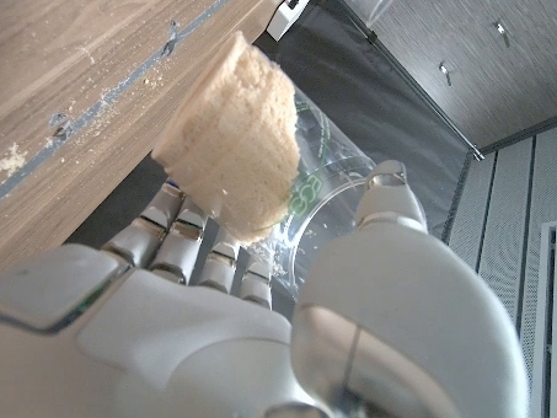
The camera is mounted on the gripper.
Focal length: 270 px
> What depth does the camera see the surface at (276, 43) at?
around 32.8 inches
> What depth does the camera see the surface at (38, 246) at?
around 14.1 inches
> What depth does the camera see the surface at (154, 87) at?
around 14.9 inches
> What depth does the camera see the surface at (5, 139) at?
around 7.4 inches
> What depth does the camera see the surface at (507, 118) at?
around 80.6 inches
